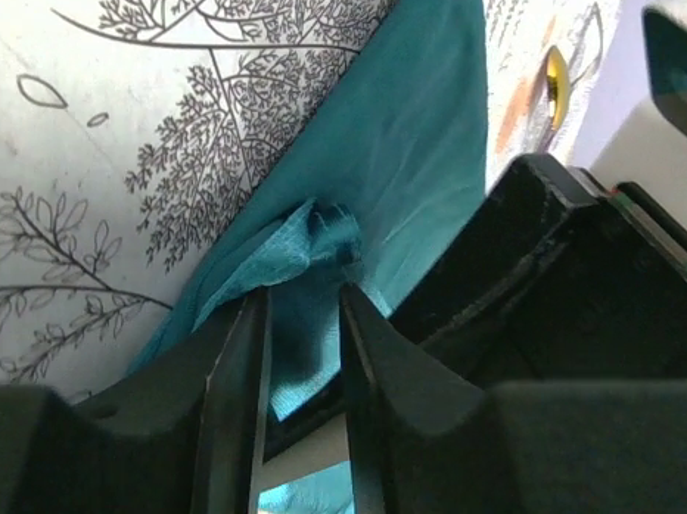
Q: Is the teal cloth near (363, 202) leftwards compared to the claw?
A: nope
Q: Tell me how far into the scene the teal cloth sits, measured from the camera.
A: 18.1 cm or so.
